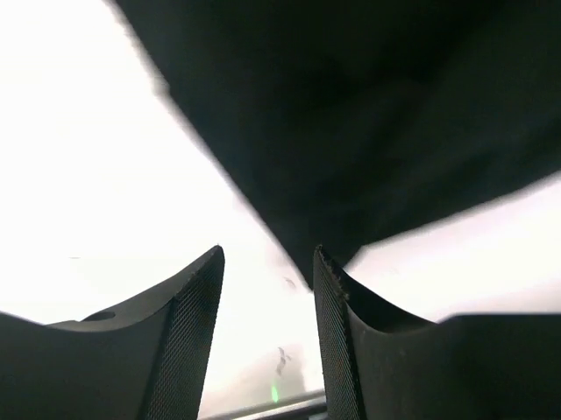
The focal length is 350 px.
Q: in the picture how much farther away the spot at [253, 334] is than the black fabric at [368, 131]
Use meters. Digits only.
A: 0.104
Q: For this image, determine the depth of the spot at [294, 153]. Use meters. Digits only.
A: 0.189
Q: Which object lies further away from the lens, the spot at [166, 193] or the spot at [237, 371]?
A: spot at [237, 371]
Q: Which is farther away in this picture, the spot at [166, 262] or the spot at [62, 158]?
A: spot at [166, 262]
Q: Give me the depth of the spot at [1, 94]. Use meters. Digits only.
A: 0.161
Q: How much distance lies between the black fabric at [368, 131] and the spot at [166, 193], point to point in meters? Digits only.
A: 0.118
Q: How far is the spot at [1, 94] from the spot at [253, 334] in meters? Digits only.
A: 0.228
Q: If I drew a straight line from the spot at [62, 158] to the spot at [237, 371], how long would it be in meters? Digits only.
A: 0.231
